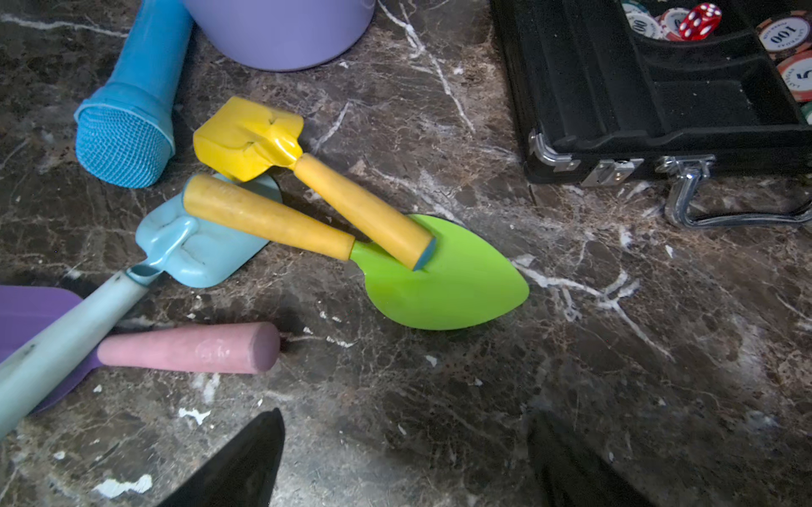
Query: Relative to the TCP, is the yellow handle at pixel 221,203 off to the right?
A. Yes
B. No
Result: B.
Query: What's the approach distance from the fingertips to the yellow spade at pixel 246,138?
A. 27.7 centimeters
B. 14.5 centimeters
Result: B.
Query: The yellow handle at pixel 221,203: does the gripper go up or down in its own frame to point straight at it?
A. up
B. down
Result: A.
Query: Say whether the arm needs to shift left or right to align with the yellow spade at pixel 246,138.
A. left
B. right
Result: A.
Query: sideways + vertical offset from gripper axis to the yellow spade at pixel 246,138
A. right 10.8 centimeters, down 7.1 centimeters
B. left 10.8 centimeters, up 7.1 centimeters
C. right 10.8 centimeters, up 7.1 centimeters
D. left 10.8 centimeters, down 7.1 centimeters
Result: B.
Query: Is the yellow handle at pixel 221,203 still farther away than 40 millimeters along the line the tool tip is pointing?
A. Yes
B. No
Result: A.
